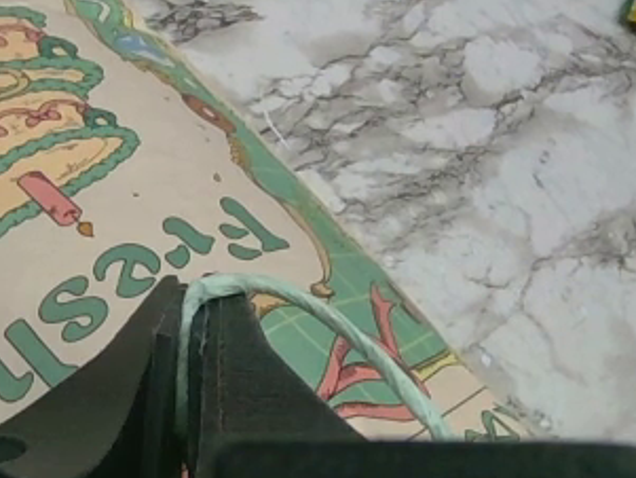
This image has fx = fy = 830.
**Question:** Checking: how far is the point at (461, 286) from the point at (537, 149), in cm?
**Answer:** 12.4 centimetres

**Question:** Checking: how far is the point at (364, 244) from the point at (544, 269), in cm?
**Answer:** 12.0 centimetres

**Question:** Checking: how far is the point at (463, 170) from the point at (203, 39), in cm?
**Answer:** 17.4 centimetres

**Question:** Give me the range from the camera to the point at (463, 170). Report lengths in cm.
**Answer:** 50.7 centimetres

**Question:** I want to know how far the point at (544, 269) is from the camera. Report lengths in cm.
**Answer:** 50.4 centimetres

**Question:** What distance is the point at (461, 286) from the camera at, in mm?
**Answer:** 472 millimetres

